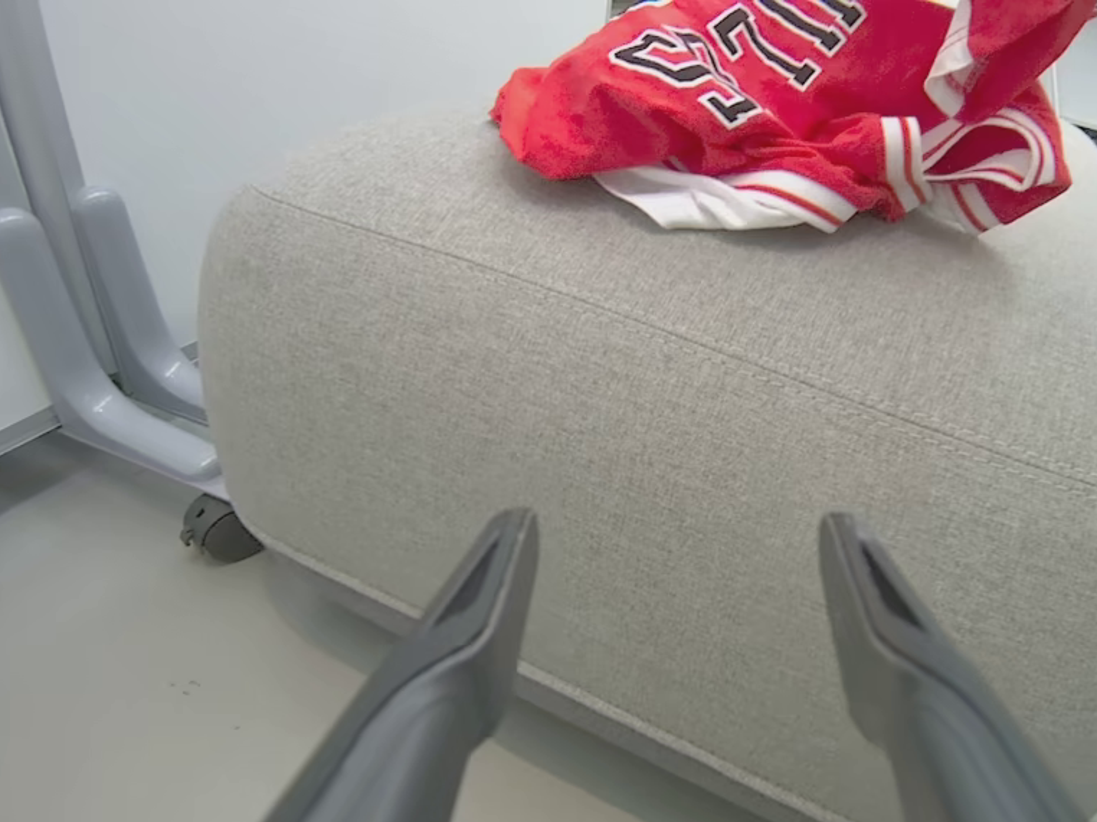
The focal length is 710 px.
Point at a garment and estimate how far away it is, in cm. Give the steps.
Position in the image: (760, 113)
Endpoints: (493, 115), (1054, 115)
Size in the image = 1054 - 493 = 561 px
Real size ≈ 25.7 cm
Depth = focal length · real size / size in the image = 710 · 25.7 / 561 = 32.5 cm
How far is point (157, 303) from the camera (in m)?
0.61
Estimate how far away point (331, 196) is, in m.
0.35
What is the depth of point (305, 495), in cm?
40.0
